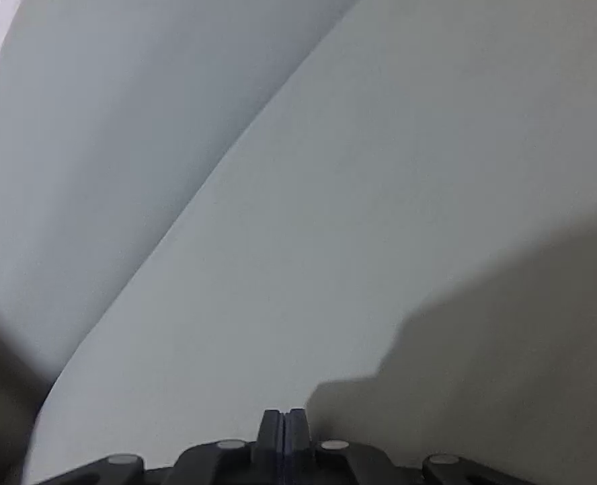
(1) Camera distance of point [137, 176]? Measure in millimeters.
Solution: About 439 mm from the camera.
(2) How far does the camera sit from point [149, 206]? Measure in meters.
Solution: Estimated at 0.452 m.
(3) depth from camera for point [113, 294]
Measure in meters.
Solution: Depth: 0.535 m.
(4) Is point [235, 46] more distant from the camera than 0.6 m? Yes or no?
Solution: no
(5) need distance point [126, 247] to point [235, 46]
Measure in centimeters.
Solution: Roughly 24.0 cm in a straight line.
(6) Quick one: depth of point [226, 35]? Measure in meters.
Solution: It's about 0.350 m away.
